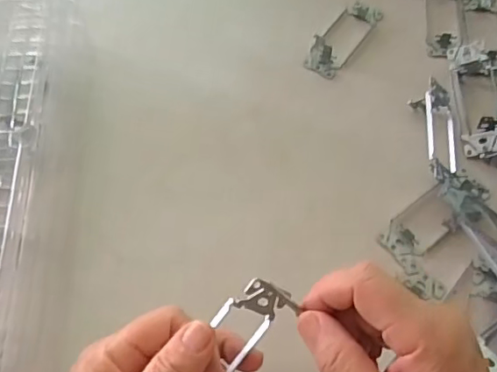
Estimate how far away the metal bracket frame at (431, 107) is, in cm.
47.6
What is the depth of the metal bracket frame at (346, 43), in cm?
54.0
